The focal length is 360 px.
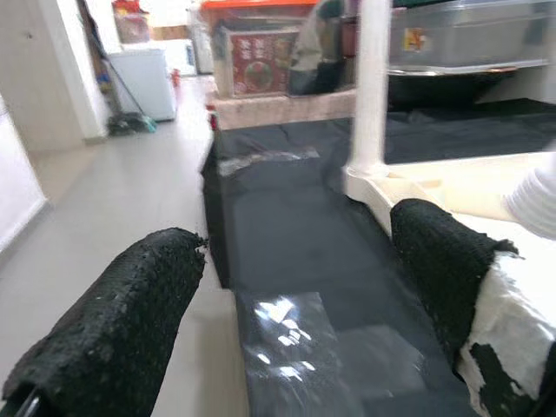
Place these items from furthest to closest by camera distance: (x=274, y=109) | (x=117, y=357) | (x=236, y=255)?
1. (x=274, y=109)
2. (x=236, y=255)
3. (x=117, y=357)

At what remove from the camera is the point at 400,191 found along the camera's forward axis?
0.44m

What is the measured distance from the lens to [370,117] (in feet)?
1.43

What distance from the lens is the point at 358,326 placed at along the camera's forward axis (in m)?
0.29

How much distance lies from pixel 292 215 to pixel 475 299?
0.39 m

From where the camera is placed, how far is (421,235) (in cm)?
8.5

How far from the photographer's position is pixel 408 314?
0.961 ft

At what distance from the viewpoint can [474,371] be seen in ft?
0.23

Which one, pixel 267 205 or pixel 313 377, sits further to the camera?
pixel 267 205

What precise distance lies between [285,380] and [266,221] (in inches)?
8.70

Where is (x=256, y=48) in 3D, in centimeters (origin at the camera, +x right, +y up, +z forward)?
(-7.7, 49.5, 108.1)

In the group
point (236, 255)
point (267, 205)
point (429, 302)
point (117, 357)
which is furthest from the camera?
point (267, 205)

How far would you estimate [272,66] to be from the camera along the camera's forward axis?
111.3cm

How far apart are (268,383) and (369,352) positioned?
0.256ft

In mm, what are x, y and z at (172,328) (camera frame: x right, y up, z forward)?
(-25, -28, 82)

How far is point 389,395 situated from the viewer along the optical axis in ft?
0.77

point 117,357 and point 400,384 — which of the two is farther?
point 400,384

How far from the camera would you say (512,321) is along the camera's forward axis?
0.06 m

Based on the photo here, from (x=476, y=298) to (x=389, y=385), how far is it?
0.666 feet

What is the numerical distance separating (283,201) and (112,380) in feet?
1.42

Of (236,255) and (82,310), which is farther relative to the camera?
(236,255)

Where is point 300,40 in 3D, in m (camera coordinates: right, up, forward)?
(0.057, 0.525, 1.093)
